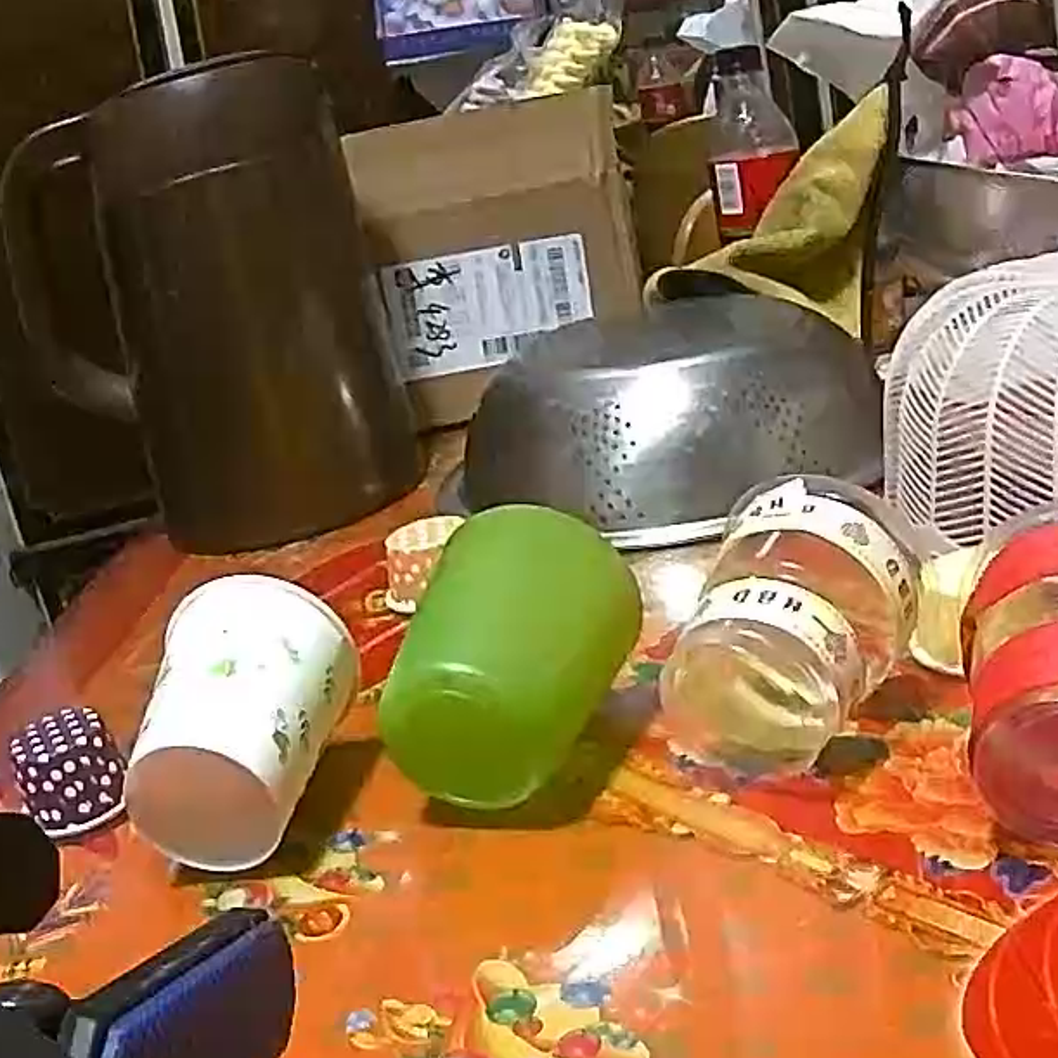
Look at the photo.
If the gripper fingers can only open to 6 in, is the green plastic cup seen at (x=525, y=627) narrow enough to fit between them?
a) No b) Yes
b)
With the wrist camera held in place, toward which side should the white paper cup seen at (x=255, y=683) be moved to centre it horizontally in the image?
a) left b) right
b)
Could you check if the green plastic cup seen at (x=525, y=627) is to the left or right of the white paper cup seen at (x=255, y=683) in this image?
a) right b) left
a)
